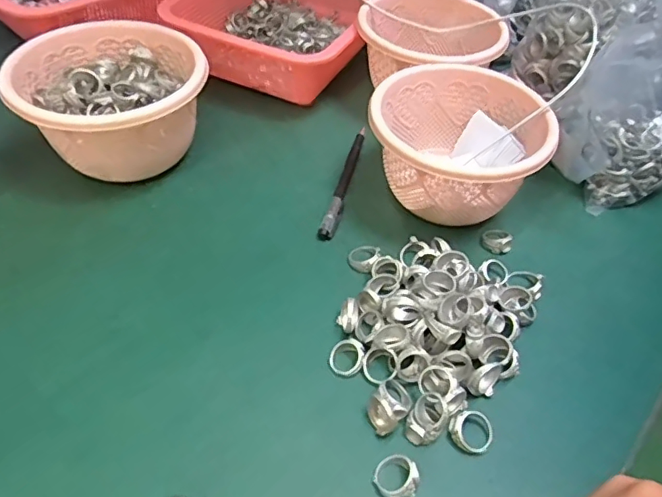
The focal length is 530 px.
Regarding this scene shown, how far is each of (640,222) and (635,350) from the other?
0.147m

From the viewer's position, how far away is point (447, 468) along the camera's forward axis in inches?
12.47

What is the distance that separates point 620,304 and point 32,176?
49.5cm

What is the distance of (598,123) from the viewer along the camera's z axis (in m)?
0.455

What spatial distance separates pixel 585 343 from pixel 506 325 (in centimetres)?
6.3

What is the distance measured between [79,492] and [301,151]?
1.078 ft

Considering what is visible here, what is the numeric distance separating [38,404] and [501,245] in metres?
0.346

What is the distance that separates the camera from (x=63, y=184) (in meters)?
0.459

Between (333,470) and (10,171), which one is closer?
(333,470)

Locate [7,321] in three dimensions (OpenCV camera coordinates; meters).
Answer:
(-0.217, 0.048, 0.382)

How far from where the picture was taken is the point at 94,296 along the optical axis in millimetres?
391

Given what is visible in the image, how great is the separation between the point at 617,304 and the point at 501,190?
0.129m

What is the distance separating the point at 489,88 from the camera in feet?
1.516

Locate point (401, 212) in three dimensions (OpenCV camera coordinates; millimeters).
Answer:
(63, -32, 457)

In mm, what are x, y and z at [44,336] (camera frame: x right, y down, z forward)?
(-189, 58, 374)

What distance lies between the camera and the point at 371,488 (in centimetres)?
31.2

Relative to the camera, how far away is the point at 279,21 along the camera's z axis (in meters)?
0.605

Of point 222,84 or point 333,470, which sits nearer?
point 333,470

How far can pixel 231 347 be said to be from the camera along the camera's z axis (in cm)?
37.2

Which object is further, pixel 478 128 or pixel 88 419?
pixel 478 128

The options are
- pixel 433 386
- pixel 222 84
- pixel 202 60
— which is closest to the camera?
pixel 433 386

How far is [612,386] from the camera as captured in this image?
35.7 centimetres

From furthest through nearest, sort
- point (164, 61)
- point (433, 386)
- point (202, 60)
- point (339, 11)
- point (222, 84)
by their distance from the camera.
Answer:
point (339, 11) → point (222, 84) → point (164, 61) → point (202, 60) → point (433, 386)
